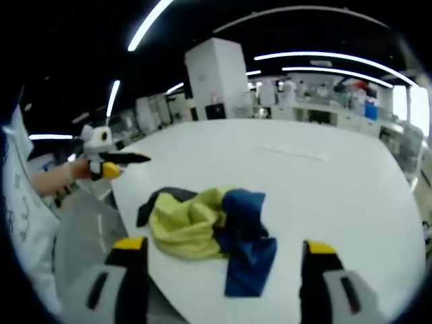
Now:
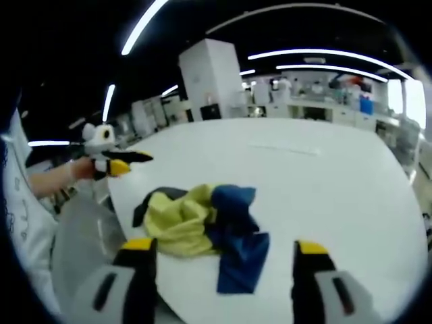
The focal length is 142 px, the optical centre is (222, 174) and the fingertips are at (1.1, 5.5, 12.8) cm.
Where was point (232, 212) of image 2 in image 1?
[242, 217]
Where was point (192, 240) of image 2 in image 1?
[200, 243]
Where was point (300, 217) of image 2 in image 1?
[306, 222]
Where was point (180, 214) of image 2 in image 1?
[188, 217]
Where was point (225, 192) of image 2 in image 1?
[236, 196]
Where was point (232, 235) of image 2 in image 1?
[241, 240]
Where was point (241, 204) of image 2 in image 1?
[252, 209]
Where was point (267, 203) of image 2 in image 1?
[275, 207]
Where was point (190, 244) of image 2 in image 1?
[197, 246]
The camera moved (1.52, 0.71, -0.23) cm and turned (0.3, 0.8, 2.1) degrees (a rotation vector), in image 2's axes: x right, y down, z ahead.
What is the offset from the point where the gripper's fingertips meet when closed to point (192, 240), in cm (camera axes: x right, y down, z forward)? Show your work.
In image 1: (200, 243)
Lens distortion: small
With the camera's turn undone = (200, 243) rotated by (-0.3, -0.8, -2.1) degrees = (200, 245)
Shift in x = 200 - 192 = 8 px, too small to triangulate
Depth: about 22.6 cm
Right of the camera: about -5.1 cm
Down from the camera: about 11.7 cm
From the fingertips = (right, down, depth) - fingertips = (-5.1, 11.7, 22.6) - (1.1, 5.5, 12.8) = (-6.2, 6.2, 9.8) cm
Would closing now pinch that exact spot? no
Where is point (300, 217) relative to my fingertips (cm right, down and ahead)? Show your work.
In image 1: (306, 222)
Lens distortion: too large to triangulate
Depth: about 24.1 cm
Right of the camera: about 15.4 cm
Down from the camera: about 8.6 cm
From the fingertips = (right, down, depth) - fingertips = (15.4, 8.6, 24.1) - (1.1, 5.5, 12.8) = (14.3, 3.1, 11.3) cm
Would closing now pinch that exact spot? no
